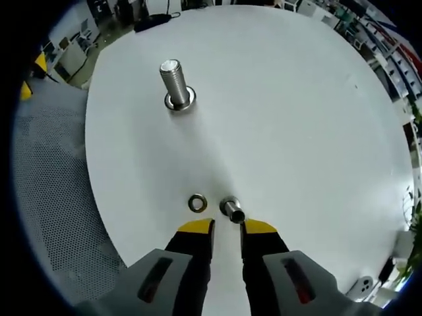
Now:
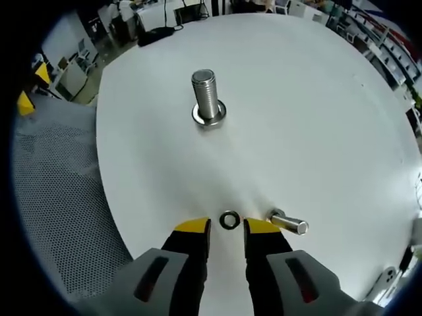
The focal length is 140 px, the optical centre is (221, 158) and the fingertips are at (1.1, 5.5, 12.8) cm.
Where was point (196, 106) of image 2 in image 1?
[169, 93]
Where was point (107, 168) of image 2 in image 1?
[93, 152]
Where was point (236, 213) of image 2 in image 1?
[204, 197]
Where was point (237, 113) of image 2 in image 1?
[210, 100]
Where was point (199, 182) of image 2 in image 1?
[168, 164]
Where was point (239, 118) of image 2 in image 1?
[212, 105]
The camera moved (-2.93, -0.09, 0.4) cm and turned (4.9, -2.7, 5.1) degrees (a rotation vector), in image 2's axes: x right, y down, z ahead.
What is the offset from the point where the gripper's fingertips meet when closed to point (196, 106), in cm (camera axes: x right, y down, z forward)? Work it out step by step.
In image 1: (169, 93)
Lens distortion: too large to triangulate
Depth ~ 14.2 cm
Right of the camera ~ -2.7 cm
Down from the camera ~ -5.6 cm
Offset = (right, down, depth) - fingertips = (-2.7, -5.6, 14.2) - (1.1, 5.5, 12.8) = (-3.8, -11.1, 1.4) cm
Would closing now pinch that exact spot? no
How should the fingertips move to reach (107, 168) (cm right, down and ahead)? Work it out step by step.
In image 1: (93, 152)
Lens distortion: too large to triangulate
Depth ~ 14.2 cm
Right of the camera ~ -15.5 cm
Down from the camera ~ 1.3 cm
Offset = (right, down, depth) - fingertips = (-15.5, 1.3, 14.2) - (1.1, 5.5, 12.8) = (-16.6, -4.2, 1.4) cm
Would closing now pinch that exact spot? no
